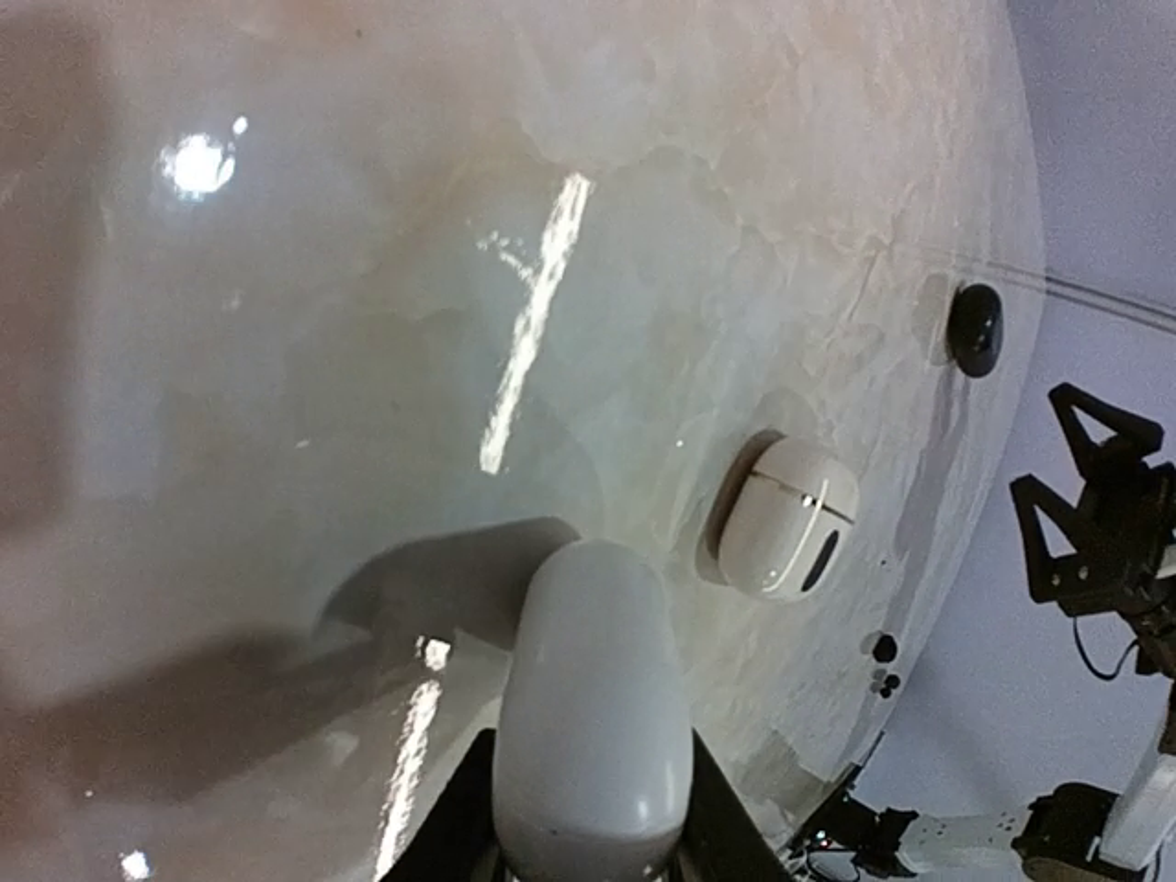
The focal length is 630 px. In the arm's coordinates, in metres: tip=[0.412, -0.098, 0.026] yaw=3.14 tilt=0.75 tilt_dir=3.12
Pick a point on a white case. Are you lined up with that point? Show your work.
White case: at (588, 708)
Where the gripper would land if lowered straight down: (479, 661)
Offset right in the picture: about -0.008 m (measured in the arm's xy plane; from this camera angle, the point appears right of the landing spot)
Offset up in the picture: about 0.029 m (measured in the arm's xy plane; from this camera angle, the point appears below the landing spot)
Picture right, in the arm's axes = (cos(yaw), sin(yaw)) = (cos(3.14), sin(3.14)) = (-1.000, 0.002)
Picture up, in the arm's axes = (-sin(yaw), cos(yaw)) = (-0.002, -1.000)
Move = offset right * picture right + offset up * picture up = -0.008 * (-1.000, 0.002) + 0.029 * (-0.002, -1.000) = (0.008, -0.029) m
Goal = tip + move = (0.412, -0.098) + (0.008, -0.029) = (0.420, -0.127) m
Length of the move = sqrt(0.008^2 + (-0.029)^2) = 0.030 m
Lined up (within 0.02 m)? 0.030 >= 0.02, so no
